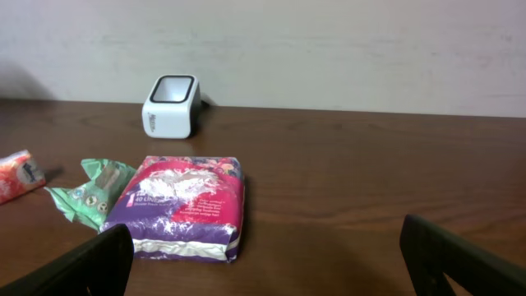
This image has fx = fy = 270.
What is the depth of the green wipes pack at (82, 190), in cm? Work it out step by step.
Actual size ~ 7.9 cm
Opposite edges: (66, 217), (103, 159)
Size in pixels = sqrt((103 - 66)**2 + (217 - 159)**2) = 69 px
Depth = focal length * actual size / size in pixels = 270 * 7.9 / 69 = 30.9 cm
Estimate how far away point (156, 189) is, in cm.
27.9
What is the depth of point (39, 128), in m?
0.536
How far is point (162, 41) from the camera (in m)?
0.565
